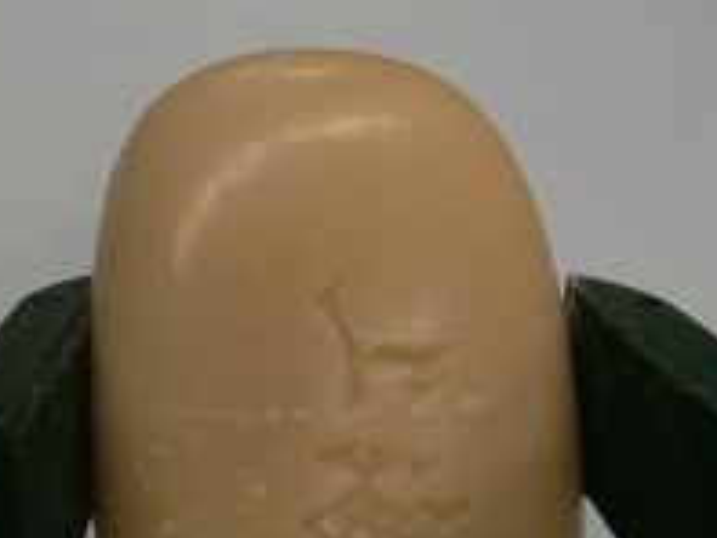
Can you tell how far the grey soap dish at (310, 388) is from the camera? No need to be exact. not in this picture
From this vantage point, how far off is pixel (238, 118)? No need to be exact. 89 mm
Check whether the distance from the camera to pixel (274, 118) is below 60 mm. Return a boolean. false
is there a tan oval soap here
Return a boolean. true
